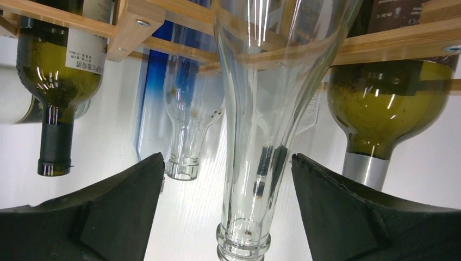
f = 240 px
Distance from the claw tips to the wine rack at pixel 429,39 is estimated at 114 millimetres.
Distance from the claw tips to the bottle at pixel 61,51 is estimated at 194 millimetres.
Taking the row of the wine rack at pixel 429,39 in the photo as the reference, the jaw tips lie below it.
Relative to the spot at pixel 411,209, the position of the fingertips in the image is higher.
